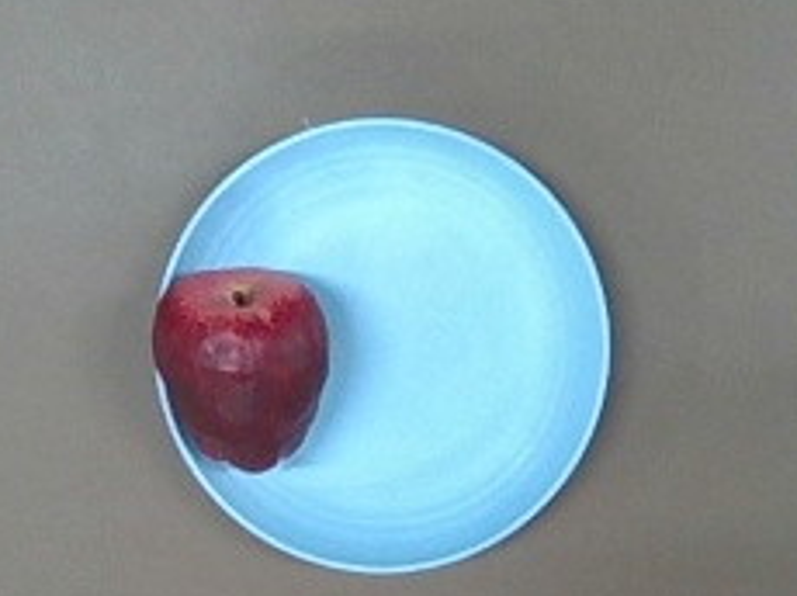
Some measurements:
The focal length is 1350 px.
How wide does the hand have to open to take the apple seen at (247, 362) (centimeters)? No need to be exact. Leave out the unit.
7
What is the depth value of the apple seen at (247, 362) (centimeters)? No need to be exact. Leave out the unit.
55
